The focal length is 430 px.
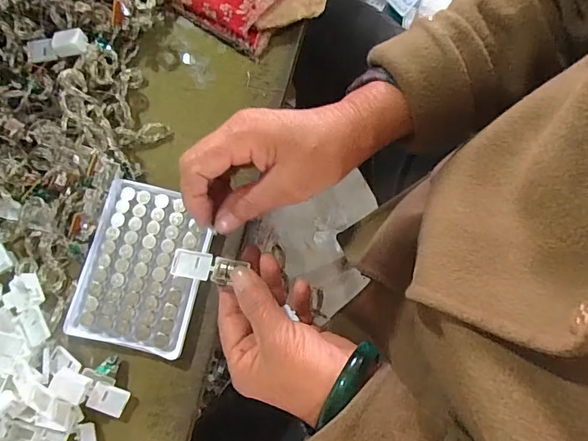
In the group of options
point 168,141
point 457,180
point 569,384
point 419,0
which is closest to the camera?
point 569,384

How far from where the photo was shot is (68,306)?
340mm

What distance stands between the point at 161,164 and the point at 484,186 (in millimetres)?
262

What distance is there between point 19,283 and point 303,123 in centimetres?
25.2

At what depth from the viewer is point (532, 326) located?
7.64 inches

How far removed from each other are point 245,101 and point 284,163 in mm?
146

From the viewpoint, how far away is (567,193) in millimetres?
193

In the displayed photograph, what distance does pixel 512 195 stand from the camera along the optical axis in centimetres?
24.1

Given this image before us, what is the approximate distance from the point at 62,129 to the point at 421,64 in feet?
0.924

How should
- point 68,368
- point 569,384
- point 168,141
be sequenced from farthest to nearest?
point 168,141
point 68,368
point 569,384

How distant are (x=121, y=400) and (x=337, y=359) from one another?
0.569ft

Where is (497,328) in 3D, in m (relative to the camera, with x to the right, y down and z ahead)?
(0.095, 0.050, 0.202)

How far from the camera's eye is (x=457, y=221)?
0.829 ft

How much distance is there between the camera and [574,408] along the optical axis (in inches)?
7.16

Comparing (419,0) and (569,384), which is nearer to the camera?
(569,384)

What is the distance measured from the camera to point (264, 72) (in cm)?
39.6

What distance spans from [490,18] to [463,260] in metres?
0.165

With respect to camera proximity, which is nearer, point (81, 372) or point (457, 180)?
point (457, 180)

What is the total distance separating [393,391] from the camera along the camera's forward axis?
0.269 metres

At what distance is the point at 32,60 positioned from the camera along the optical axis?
1.204 ft

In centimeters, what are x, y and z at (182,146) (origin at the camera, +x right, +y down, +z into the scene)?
(-9.9, -6.6, 38.4)

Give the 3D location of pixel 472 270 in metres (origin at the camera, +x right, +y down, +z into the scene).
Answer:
(0.094, 0.027, 0.229)
